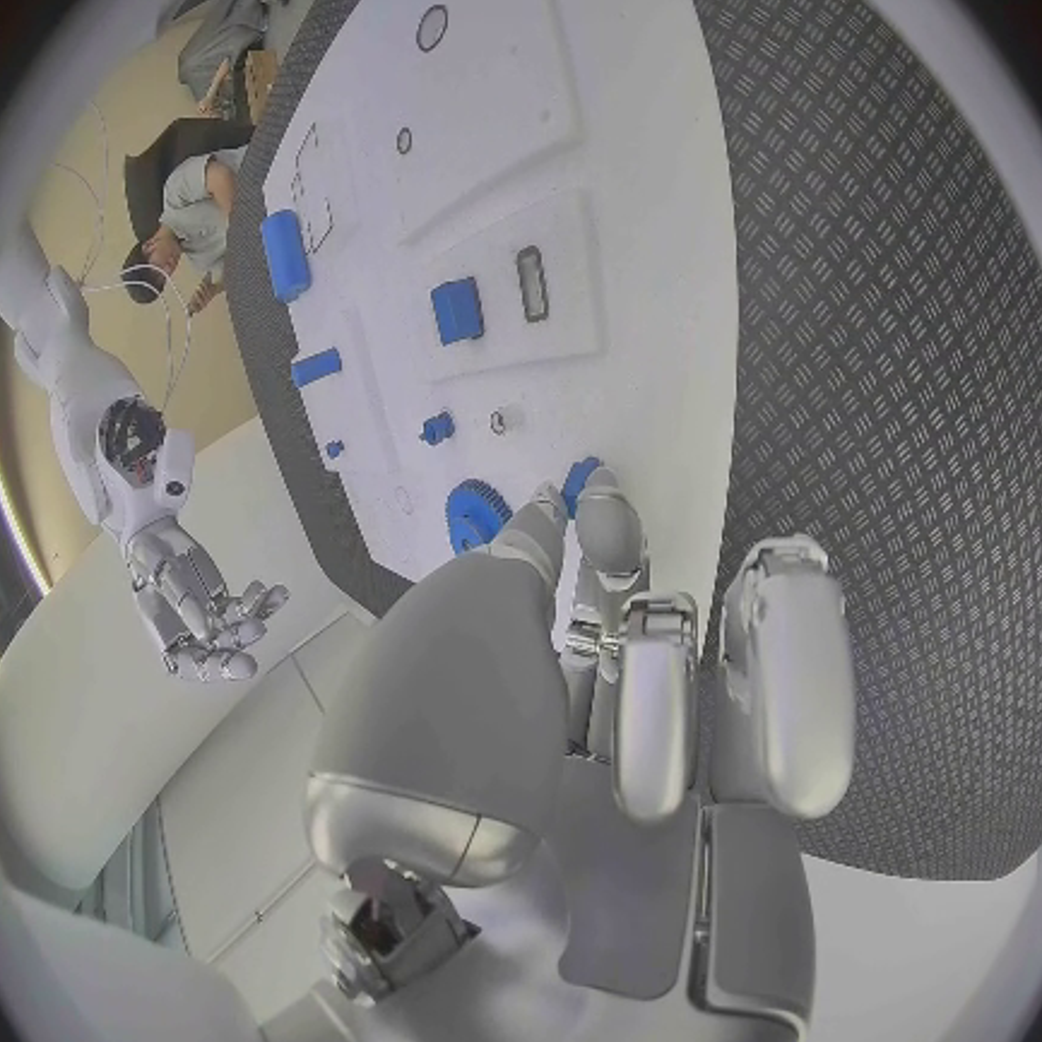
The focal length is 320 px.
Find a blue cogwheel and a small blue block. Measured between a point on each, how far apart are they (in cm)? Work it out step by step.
Blue cogwheel: at (475, 513), depth ≈ 19.1 cm
Small blue block: at (456, 304), depth ≈ 11.7 cm
Gap across the image ≈ 6.2 cm
Depth gap = 19.1 − 11.7 = 7.4 cm
Straight-line distance = √(gap across the image² + depth gap²) = √(6.2² + 7.4²) = 9.7 cm
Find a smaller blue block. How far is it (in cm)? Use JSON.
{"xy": [304, 371], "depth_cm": 18.0}
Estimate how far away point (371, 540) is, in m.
0.35
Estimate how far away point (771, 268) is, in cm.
7.0
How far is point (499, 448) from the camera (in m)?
0.17
